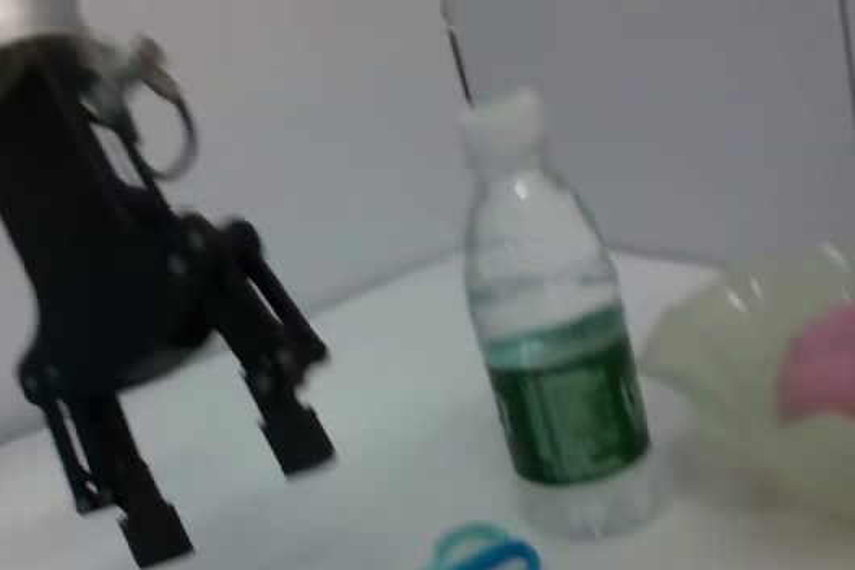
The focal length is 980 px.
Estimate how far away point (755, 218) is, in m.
0.61
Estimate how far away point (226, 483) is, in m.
0.58
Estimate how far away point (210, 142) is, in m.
0.80
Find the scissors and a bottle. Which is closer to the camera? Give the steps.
Scissors: pixel (471, 551), depth ≈ 43.0 cm
Bottle: pixel (542, 291), depth ≈ 37.5 cm
Comparison: 37.5 < 43.0
Answer: bottle
